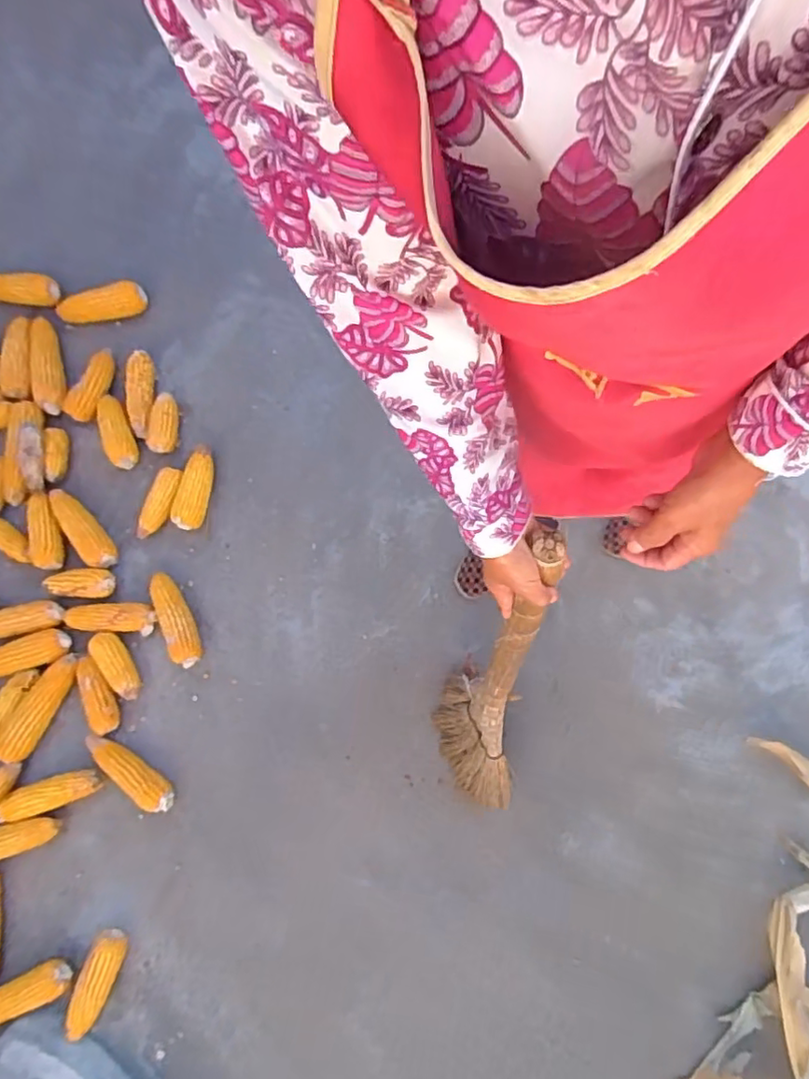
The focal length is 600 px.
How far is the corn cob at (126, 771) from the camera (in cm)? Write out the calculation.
Edges: (90, 738), (166, 812)
True span ≈ 19.9 cm
Span in pixels = sqrt((166 - 90)^2 + (812 - 738)^2) = 106 px
Distance = focal length * true span / span in pixels = 600 * 19.9 / 106 = 112.6 cm
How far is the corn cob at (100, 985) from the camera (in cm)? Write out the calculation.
Edges: (118, 930), (68, 1041)
True span ≈ 21.7 cm
Span in pixels = sqrt((118 - 68)^2 + (1041 - 930)^2) = 122 px
Distance = focal length * true span / span in pixels = 600 * 21.7 / 122 = 106.7 cm
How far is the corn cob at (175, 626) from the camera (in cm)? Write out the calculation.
Edges: (157, 572), (192, 667)
True span ≈ 19.8 cm
Span in pixels = sqrt((192 - 157)^2 + (667 - 572)^2) = 101 px
Distance = focal length * true span / span in pixels = 600 * 19.8 / 101 = 117.6 cm
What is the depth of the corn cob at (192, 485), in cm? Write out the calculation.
Edges: (205, 448), (184, 531)
True span ≈ 17.4 cm
Span in pixels = sqrt((205 - 184)^2 + (531 - 448)^2) = 86 px
Distance = focal length * true span / span in pixels = 600 * 17.4 / 86 = 121.4 cm
